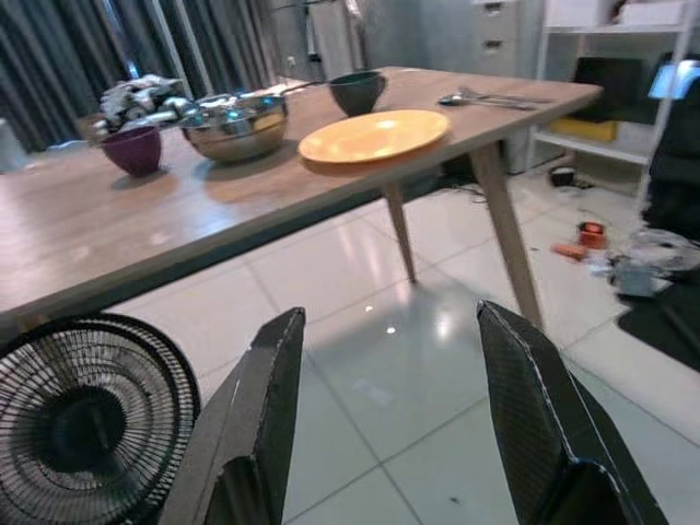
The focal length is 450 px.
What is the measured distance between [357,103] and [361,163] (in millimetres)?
246

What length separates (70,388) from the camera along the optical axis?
2.024ft

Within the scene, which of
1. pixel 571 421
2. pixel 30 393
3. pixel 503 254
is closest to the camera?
pixel 571 421

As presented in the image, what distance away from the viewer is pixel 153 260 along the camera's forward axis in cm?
46.6

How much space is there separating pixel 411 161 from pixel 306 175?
5.35 inches

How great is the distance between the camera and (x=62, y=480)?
1.976ft

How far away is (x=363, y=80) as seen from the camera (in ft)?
2.470

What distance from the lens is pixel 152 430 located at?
0.669m

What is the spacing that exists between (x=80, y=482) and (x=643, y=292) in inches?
53.87

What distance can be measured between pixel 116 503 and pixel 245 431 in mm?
716

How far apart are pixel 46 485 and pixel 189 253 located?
403mm

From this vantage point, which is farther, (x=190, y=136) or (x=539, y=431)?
(x=190, y=136)

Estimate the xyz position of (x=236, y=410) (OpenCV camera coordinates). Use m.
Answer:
(-0.019, 0.025, 0.073)

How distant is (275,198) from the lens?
53.4 centimetres

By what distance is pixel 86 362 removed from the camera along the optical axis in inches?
24.96

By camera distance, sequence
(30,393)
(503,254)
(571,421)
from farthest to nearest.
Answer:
1. (503,254)
2. (30,393)
3. (571,421)

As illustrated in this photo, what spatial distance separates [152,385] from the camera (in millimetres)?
682

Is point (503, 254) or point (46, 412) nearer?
point (46, 412)

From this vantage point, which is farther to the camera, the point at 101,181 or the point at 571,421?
the point at 101,181

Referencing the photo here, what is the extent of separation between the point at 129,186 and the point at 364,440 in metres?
0.732

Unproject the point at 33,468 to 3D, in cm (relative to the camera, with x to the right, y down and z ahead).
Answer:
(-42.3, 27.7, 58.7)

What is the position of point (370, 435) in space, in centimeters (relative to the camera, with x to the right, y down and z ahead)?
(3.9, 41.0, 103.4)

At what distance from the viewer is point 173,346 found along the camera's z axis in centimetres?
70.9
